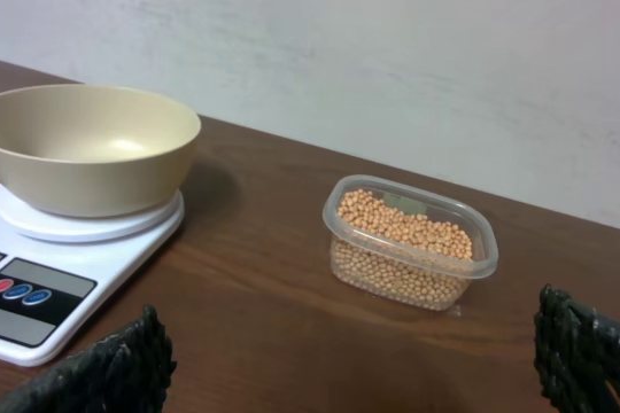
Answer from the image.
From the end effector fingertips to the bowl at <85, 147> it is 38.7 cm.
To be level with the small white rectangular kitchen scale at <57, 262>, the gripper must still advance 16.1 cm.
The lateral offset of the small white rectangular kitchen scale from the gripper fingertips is 21.4 cm left.
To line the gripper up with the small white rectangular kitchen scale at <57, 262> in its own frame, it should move 21.4 cm left and 8.3 cm down.
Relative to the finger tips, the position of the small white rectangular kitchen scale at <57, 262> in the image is higher.
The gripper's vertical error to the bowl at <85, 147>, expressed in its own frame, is 3.0 cm down.
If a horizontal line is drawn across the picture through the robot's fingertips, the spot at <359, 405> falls below it.
